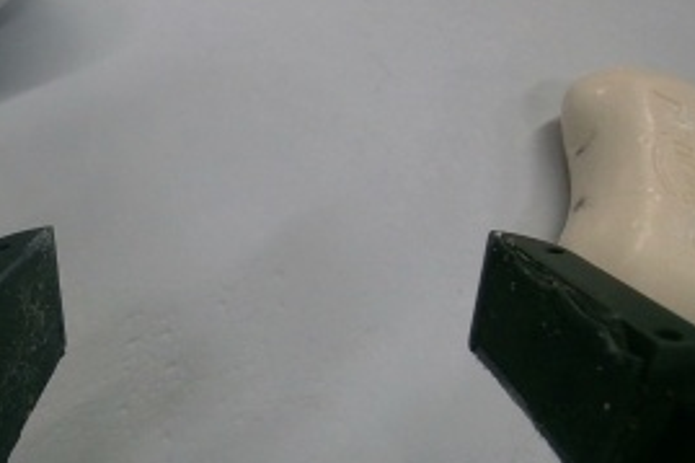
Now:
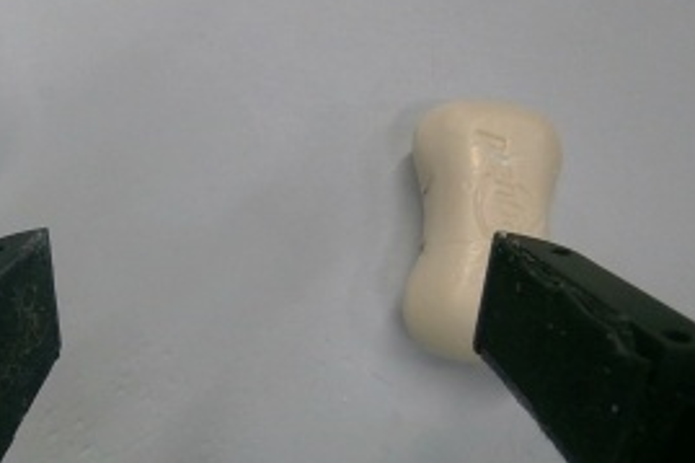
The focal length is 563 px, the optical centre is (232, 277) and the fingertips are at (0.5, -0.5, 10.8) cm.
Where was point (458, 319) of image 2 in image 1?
[640, 268]
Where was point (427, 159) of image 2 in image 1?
[586, 116]
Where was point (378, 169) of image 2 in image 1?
[513, 134]
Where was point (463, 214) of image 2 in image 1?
[640, 167]
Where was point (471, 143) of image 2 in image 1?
[645, 102]
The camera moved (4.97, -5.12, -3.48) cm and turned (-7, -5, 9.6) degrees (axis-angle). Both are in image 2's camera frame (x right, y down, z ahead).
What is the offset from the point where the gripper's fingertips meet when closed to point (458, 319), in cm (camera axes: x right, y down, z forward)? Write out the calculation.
In image 1: (640, 268)
Lens distortion: small
Without the rotation = (640, 268) rotated by (7, 5, -9.6) degrees = (714, 117)
Shift in x = 714 − 458 = 256 px
Pixels from centre = 714 − 232 = 482 px
Depth = (focal length × move right − pixels from centre × move ahead) / shift = (563 × 4.97 − 482 × (-3.48)) / 256 = (2798.11 − (-1677.36)) / 256 = 4475.47 / 256 = 17.5 cm
Right of the camera = (x − centre x) × depth / focal length = (458 − 232) × 17.5 / 563 = 7.0 cm
Down from the camera = (y − centre y) × depth / focal length = (319 − 277) × 17.5 / 563 = 1.3 cm
From the fingertips = (right, down, depth) − fingertips = (7.0, 1.3, 17.5) − (0.5, -0.5, 10.8) = (6.5, 1.8, 6.7) cm
Between the fingers? no
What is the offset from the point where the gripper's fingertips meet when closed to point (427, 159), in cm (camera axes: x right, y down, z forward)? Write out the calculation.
In image 1: (586, 116)
Lens distortion: small
Without the rotation = (586, 116) rotated by (7, 5, -9.6) degrees = (638, -43)
Shift in x = 638 − 427 = 211 px
Pixels from centre = 638 − 232 = 406 px
Depth = (focal length × move right − pixels from centre × move ahead) / shift = (563 × 4.97 − 406 × (-3.48)) / 211 = (2798.11 − (-1412.88)) / 211 = 4210.99 / 211 = 20.0 cm
Right of the camera = (x − centre x) × depth / focal length = (427 − 232) × 20.0 / 563 = 6.9 cm
Down from the camera = (y − centre y) × depth / focal length = (159 − 277) × 20.0 / 563 = -4.2 cm
From the fingertips = (right, down, depth) − fingertips = (6.9, -4.2, 20.0) − (0.5, -0.5, 10.8) = (6.4, -3.7, 9.2) cm
Between the fingers? no
